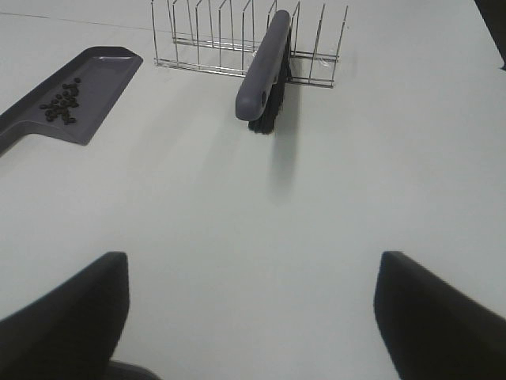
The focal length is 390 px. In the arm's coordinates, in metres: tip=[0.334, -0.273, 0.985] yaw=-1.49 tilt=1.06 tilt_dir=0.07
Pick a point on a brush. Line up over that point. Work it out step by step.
Brush: at (264, 72)
Going straight down, the gripper lands: below the picture
Gap right in the picture ~ 0.021 m
Gap up in the picture ~ 0.296 m
Picture right, in the arm's axes = (cos(yaw), sin(yaw)) = (cos(-1.49), sin(-1.49)) = (0.081, -0.997)
Picture up, in the arm's axes = (-sin(yaw), cos(yaw)) = (0.997, 0.081)
Move = gap right * picture right + gap up * picture up = 0.021 * (0.081, -0.997) + 0.296 * (0.997, 0.081) = (0.297, 0.003) m
New position = tip + move = (0.334, -0.273) + (0.297, 0.003) = (0.631, -0.270) m
Length of the move = sqrt(0.297**2 + 0.003**2) = 0.297 m
Lined up to begin with (within 0.02 m)? 0.297 >= 0.02, so no
